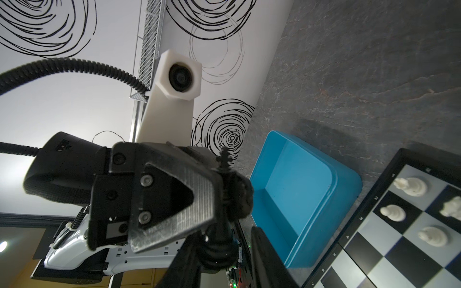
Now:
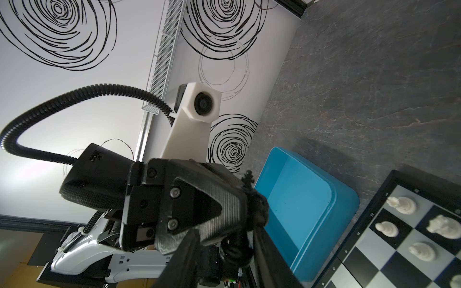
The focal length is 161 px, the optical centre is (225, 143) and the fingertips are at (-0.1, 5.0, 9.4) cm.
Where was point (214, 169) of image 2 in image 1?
[194, 152]
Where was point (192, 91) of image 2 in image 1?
[165, 62]
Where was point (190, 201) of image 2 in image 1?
[166, 191]
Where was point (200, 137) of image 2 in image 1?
[180, 118]
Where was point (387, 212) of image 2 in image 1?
[393, 194]
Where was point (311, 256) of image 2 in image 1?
[311, 242]
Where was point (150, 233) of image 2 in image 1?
[124, 228]
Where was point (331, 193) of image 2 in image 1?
[332, 177]
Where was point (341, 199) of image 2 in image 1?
[342, 183]
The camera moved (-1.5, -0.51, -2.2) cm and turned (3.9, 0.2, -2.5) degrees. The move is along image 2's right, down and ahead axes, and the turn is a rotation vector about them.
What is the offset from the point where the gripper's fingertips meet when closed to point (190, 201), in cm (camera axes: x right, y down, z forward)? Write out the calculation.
In image 1: (166, 191)
Lens distortion: small
Without the rotation = (166, 191) rotated by (-3.9, -0.2, 2.5) degrees = (162, 201)
Parallax in x = 162 - 190 = -28 px
Pixels from centre = 162 - 225 = -63 px
Depth = (focal length * move right - pixels from centre * move ahead) / parallax = (161 * (-1.5) - (-63) * (-2.2)) / (-28) = (-241.5 - 138.6) / (-28) = -380.1 / (-28) = 13.6 cm
Right of the camera ≈ -2.9 cm
Down from the camera ≈ 4.6 cm
From the fingertips = (right, down, depth) - fingertips = (-2.9, 4.6, 13.6) - (-0.1, 5.0, 9.4) = (-2.8, -0.4, 4.2) cm
Between the fingers? no
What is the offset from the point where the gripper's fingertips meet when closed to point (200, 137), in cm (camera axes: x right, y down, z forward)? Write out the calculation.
In image 1: (180, 118)
Lens distortion: small
Without the rotation = (180, 118) rotated by (-3.9, -0.2, 2.5) degrees = (181, 127)
Parallax in x = 181 - 200 = -19 px
Pixels from centre = 181 - 225 = -44 px
Depth = (focal length * move right - pixels from centre * move ahead) / parallax = (161 * (-1.5) - (-44) * (-2.2)) / (-19) = (-241.5 - 96.8) / (-19) = -338.3 / (-19) = 17.8 cm
Right of the camera = (x - centre x) * depth / focal length = (200 - 225) * 17.8 / 161 = -2.8 cm
Down from the camera = (y - centre y) * depth / focal length = (137 - 143) * 17.8 / 161 = -0.7 cm
From the fingertips = (right, down, depth) - fingertips = (-2.8, -0.7, 17.8) - (-0.1, 5.0, 9.4) = (-2.7, -5.7, 8.4) cm
Between the fingers? no
